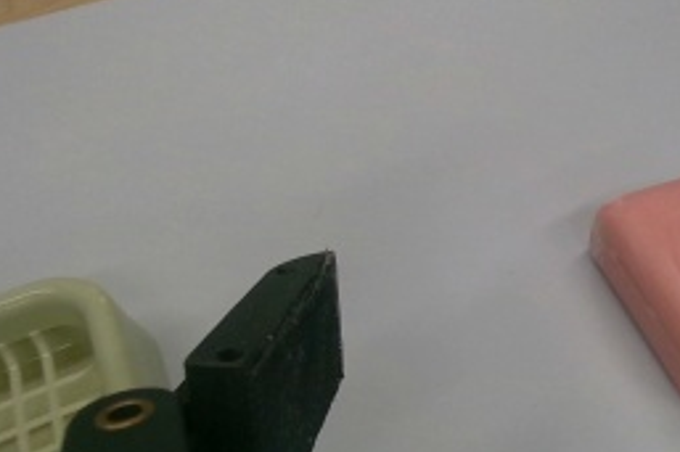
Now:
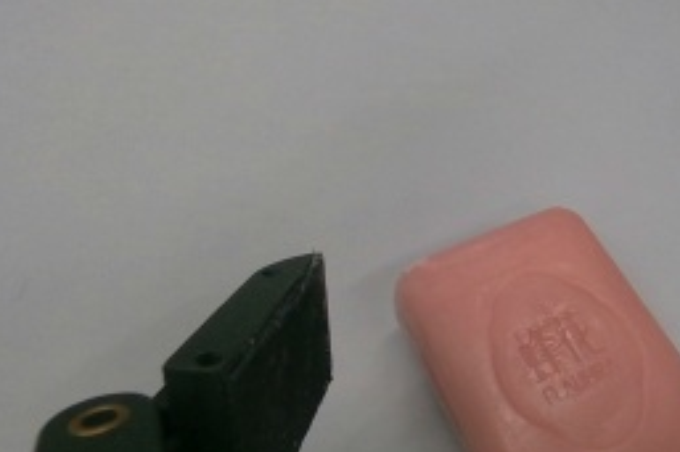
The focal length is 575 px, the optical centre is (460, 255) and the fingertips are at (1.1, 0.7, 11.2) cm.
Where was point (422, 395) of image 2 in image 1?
[604, 296]
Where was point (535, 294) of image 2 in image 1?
out of view
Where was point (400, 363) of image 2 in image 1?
[588, 274]
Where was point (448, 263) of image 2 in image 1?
[635, 200]
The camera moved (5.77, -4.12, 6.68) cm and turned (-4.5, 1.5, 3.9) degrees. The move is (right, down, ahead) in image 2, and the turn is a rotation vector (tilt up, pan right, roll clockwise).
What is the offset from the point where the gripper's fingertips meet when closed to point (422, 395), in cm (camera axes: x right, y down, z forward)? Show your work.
Match in image 1: (604, 296)
Lens distortion: small
Corrected for the turn = (604, 296) rotated by (4.5, -1.5, -3.9) degrees = (589, 241)
Disparity in x = 589 - 422 = 167 px
Pixels from centre = 589 - 460 = 129 px
Depth = (focal length * move right - pixels from centre * move ahead) / disparity = (575 * 5.77 - 129 * 6.68) / 167 = (3317.75 - 861.72) / 167 = 2456.03 / 167 = 14.7 cm
Right of the camera = (x - centre x) * depth / focal length = (422 - 460) * 14.7 / 575 = -1.0 cm
Down from the camera = (y - centre y) * depth / focal length = (395 - 255) * 14.7 / 575 = 3.6 cm
From the fingertips = (right, down, depth) - fingertips = (-1.0, 3.6, 14.7) - (1.1, 0.7, 11.2) = (-2.1, 2.9, 3.5) cm
Is that point where the fingertips would close? no
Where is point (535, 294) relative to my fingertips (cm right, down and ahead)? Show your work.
Match in image 1: out of view, so can't triangulate
Estimated depth ≈ 13.3 cm
Right of the camera = (x - centre x) * depth / focal length = (535 - 460) * 13.3 / 575 = 1.7 cm
Down from the camera = (y - centre y) * depth / focal length = (294 - 255) * 13.3 / 575 = 0.9 cm
From the fingertips = (right, down, depth) - fingertips = (1.7, 0.9, 13.3) - (1.1, 0.7, 11.2) = (0.6, 0.2, 2.1) cm
Is that point where the fingertips would close? no
